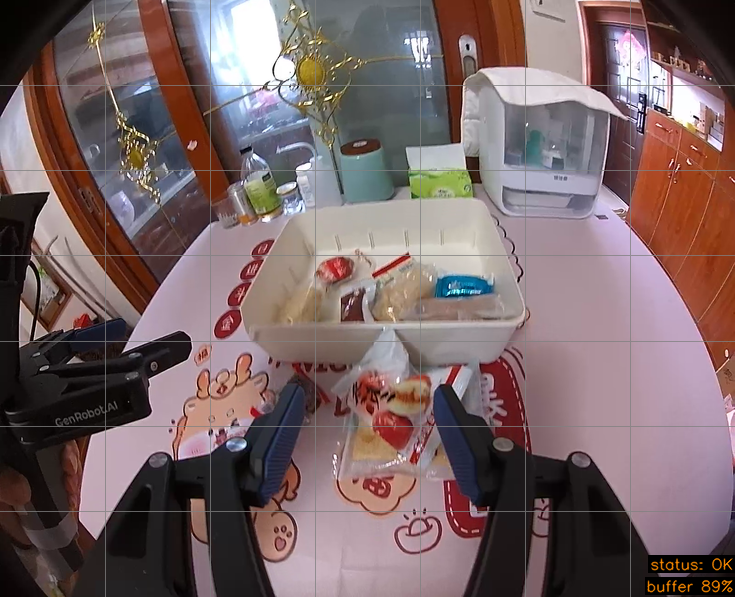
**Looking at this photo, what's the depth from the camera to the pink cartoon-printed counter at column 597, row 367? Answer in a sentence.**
It's roughly 26.4 cm from the lens.

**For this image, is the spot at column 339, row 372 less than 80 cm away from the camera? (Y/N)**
Y

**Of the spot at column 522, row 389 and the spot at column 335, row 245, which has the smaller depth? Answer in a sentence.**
The nearer one is the spot at column 522, row 389.

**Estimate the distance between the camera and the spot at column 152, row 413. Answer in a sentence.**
Its depth is about 33.0 cm.

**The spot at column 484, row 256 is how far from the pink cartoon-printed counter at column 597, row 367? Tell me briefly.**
Estimated: 23.0 cm.

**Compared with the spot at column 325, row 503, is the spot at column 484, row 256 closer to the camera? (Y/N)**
N

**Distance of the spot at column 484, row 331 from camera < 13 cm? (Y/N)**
N

